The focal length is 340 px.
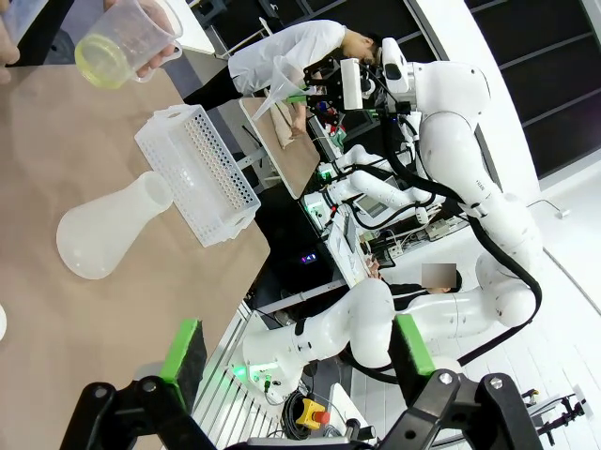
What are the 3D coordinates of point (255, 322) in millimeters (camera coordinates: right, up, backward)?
(-124, -261, -932)

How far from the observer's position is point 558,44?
3137mm

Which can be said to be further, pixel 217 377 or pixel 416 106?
pixel 217 377

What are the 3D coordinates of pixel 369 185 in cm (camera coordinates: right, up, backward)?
(36.7, 24.1, -176.0)

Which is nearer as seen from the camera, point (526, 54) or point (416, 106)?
point (416, 106)

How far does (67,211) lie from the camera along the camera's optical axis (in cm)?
39.5

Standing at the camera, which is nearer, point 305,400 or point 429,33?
point 305,400

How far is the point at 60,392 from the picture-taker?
0.924 ft

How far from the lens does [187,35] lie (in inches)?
41.23

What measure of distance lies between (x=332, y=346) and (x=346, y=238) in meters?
1.442

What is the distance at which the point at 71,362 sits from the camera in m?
0.315

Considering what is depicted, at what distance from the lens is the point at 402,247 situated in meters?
4.670

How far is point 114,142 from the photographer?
53.6 cm

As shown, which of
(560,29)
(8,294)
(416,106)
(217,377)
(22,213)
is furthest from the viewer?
(560,29)

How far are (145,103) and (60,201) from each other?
1.209ft

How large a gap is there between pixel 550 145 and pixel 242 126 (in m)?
4.128

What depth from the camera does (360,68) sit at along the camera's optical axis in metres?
0.462

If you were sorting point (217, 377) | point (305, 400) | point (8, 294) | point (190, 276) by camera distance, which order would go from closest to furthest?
point (8, 294), point (190, 276), point (217, 377), point (305, 400)

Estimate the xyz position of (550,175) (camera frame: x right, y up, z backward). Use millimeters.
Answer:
(3553, 779, -3852)

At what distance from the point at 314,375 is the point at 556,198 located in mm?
3745

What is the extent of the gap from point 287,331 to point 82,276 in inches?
21.22

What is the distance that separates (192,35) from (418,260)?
12.752ft

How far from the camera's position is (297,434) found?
854mm
